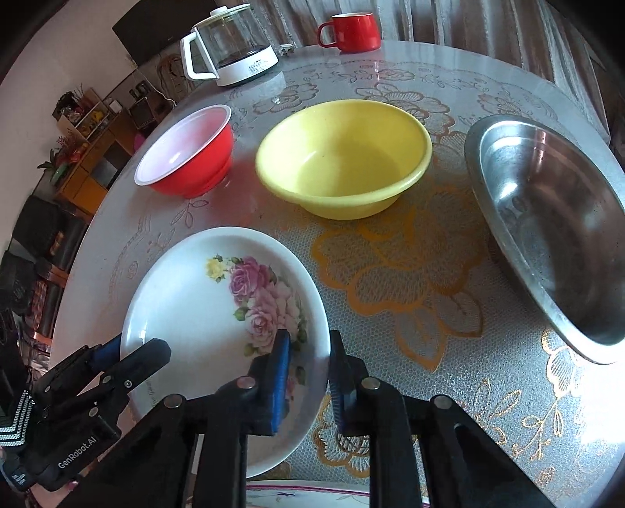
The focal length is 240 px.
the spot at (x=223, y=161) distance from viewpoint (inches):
7.7
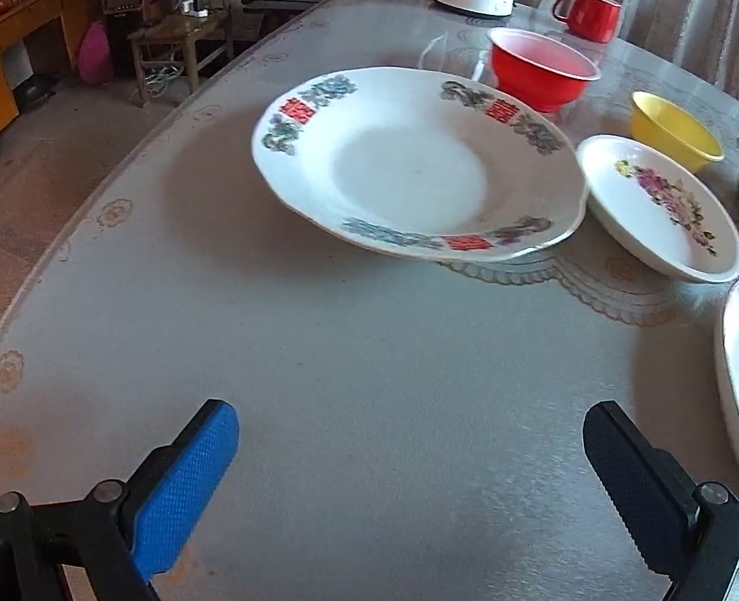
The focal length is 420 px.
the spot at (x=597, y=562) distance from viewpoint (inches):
5.2
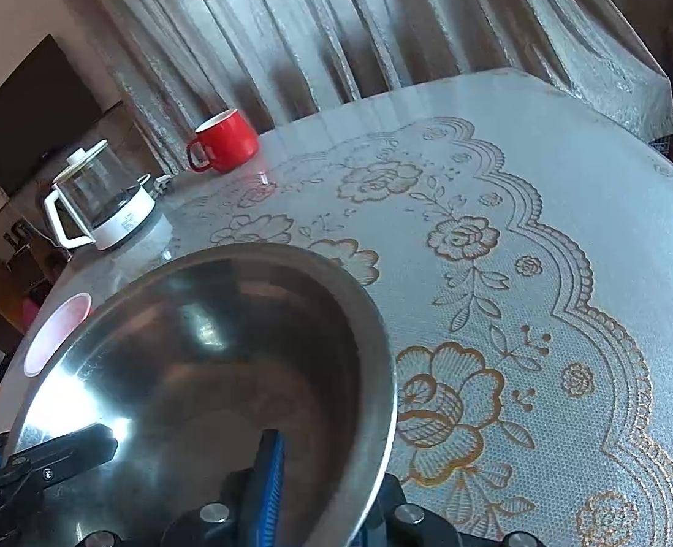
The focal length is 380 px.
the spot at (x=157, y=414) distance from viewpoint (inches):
6.5
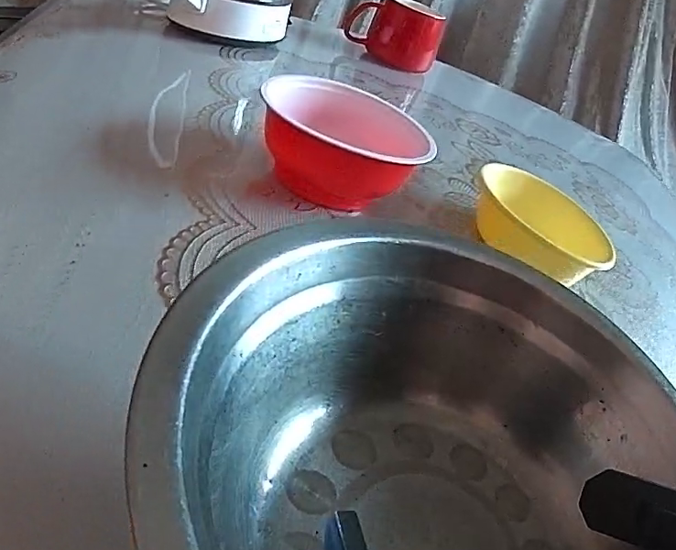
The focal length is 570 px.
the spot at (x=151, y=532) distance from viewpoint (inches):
3.0
